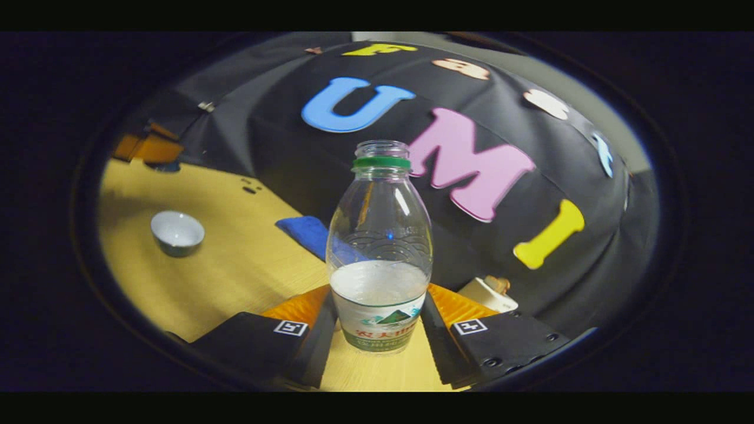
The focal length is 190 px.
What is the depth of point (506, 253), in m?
0.537
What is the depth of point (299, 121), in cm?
57.5
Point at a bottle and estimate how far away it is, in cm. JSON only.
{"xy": [378, 258], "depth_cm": 9.7}
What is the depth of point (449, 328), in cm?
7.9
